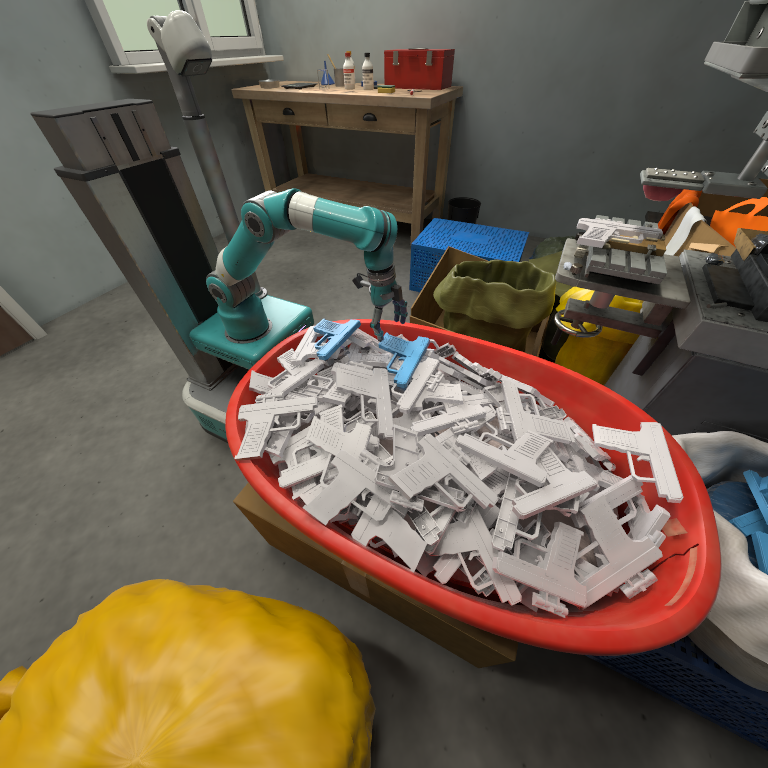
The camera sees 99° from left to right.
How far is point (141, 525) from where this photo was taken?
1104 millimetres

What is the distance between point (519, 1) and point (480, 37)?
0.789 ft

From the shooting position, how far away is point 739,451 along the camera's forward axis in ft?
2.28

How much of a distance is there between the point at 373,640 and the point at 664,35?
3069mm

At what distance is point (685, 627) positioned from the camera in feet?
1.48

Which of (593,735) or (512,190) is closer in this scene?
(593,735)

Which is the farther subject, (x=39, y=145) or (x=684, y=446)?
(x=39, y=145)

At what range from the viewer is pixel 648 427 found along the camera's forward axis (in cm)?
66.6

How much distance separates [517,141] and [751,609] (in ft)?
8.96

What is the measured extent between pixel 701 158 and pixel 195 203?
2771mm

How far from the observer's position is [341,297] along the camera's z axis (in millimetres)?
2049

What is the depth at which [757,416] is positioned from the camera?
70.9 cm

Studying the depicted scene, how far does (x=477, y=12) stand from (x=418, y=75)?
1.484ft

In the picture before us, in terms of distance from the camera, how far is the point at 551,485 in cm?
57.2

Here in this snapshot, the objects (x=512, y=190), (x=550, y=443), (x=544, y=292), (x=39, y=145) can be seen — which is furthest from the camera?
(x=512, y=190)

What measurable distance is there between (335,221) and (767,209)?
1.94 m

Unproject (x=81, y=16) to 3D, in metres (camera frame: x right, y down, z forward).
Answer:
(-1.540, -1.871, 1.653)

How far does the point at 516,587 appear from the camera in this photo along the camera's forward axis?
20.64 inches

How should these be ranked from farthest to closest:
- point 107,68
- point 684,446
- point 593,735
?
point 107,68 > point 593,735 > point 684,446

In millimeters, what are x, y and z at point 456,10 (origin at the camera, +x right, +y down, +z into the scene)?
(443, -2284, 1985)

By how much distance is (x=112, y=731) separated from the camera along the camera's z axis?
1.637ft

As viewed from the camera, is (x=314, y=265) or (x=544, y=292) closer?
(x=544, y=292)

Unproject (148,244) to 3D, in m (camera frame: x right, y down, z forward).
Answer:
(-0.623, -0.369, 0.859)
